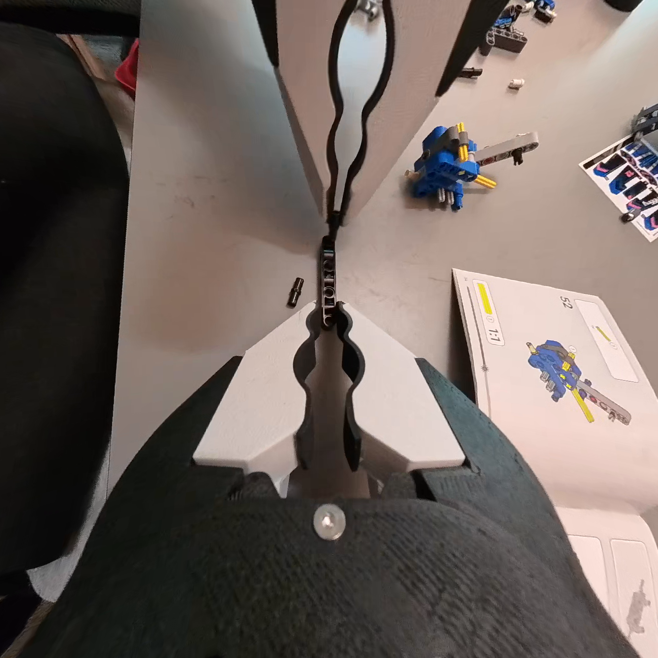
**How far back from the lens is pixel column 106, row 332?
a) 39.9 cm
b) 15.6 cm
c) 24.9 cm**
b

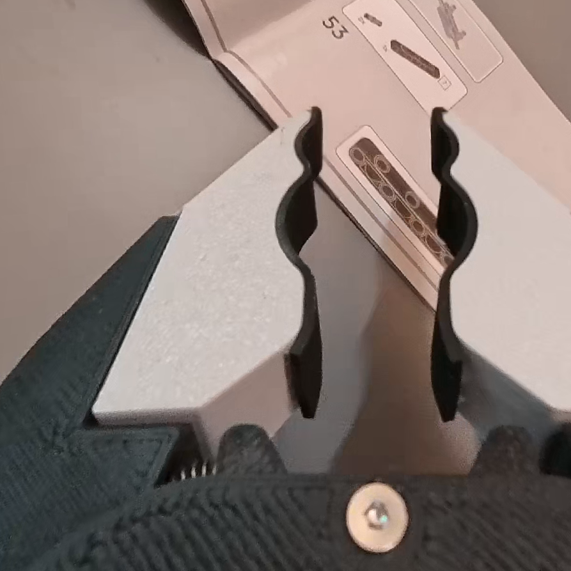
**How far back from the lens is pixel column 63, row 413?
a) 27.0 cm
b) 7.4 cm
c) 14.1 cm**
b

